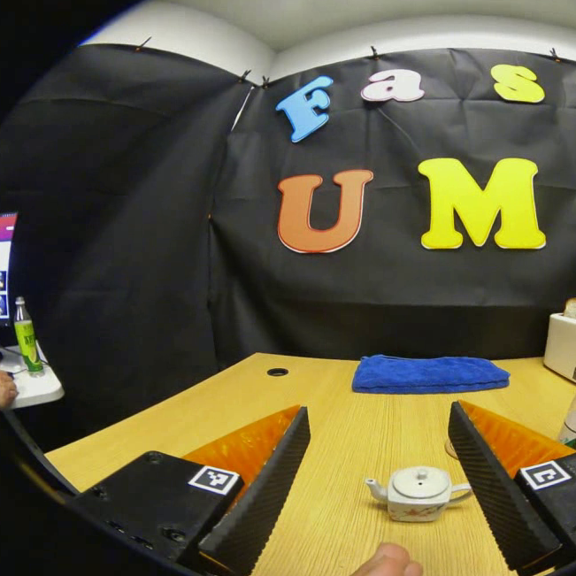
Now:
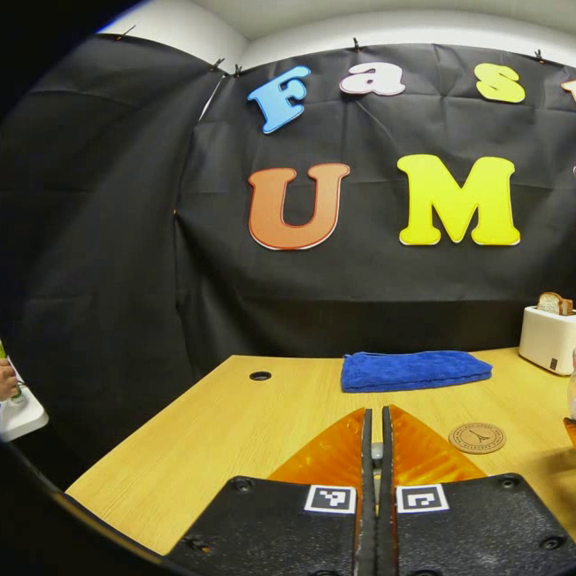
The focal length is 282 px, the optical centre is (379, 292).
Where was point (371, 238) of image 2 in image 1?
[393, 242]
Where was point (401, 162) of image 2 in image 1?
[422, 166]
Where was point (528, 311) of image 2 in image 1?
[554, 317]
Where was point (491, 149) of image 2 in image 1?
[513, 150]
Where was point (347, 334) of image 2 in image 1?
[370, 336]
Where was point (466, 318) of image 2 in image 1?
[489, 323]
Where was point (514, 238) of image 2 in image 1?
[539, 241]
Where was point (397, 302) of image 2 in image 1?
[418, 305]
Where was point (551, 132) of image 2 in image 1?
[574, 131]
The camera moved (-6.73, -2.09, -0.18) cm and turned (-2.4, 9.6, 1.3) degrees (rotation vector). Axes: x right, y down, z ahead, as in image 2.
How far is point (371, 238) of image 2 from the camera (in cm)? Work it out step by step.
Match in image 1: (393, 242)
Lens distortion: too large to triangulate
Depth ≈ 73.9 cm
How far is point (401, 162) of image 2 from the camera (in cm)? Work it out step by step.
Match in image 1: (422, 166)
Lens distortion: too large to triangulate
Depth ≈ 72.3 cm
